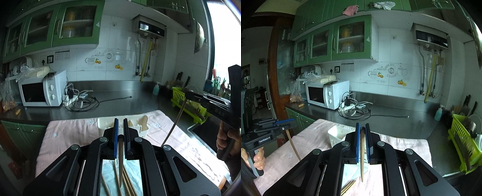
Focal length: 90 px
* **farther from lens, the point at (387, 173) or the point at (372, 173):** point at (372, 173)
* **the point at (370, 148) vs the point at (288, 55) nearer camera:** point at (370, 148)
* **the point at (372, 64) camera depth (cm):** 94.8
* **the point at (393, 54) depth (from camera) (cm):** 83.2
